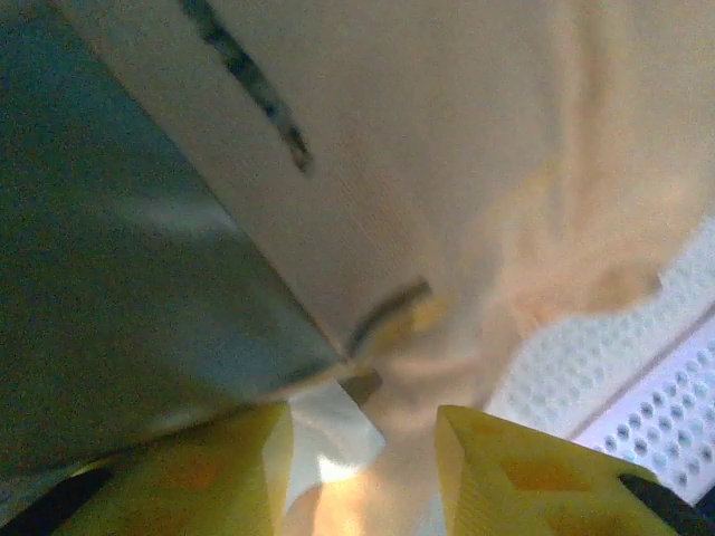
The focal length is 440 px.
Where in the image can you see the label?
(335, 430)

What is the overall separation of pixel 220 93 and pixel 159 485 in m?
0.059

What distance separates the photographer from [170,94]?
0.212ft

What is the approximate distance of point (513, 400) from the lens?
9.35 inches

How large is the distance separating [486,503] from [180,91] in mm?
75

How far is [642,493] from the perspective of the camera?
0.058 m

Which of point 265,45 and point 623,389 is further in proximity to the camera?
point 623,389

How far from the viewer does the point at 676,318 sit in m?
0.348

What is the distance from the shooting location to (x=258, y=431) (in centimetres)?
7.7

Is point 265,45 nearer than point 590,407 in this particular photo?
Yes

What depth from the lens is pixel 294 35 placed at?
0.070 m

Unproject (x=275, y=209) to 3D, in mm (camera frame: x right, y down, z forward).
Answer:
(-16, -11, 83)

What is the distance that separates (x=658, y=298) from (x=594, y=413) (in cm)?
13.4

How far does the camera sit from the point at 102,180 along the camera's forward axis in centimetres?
6.2

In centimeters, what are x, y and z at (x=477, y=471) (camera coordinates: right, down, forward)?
(1.8, 3.1, 6.5)

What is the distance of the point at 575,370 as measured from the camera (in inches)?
10.68

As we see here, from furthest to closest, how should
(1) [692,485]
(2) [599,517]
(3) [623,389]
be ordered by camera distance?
(3) [623,389]
(1) [692,485]
(2) [599,517]
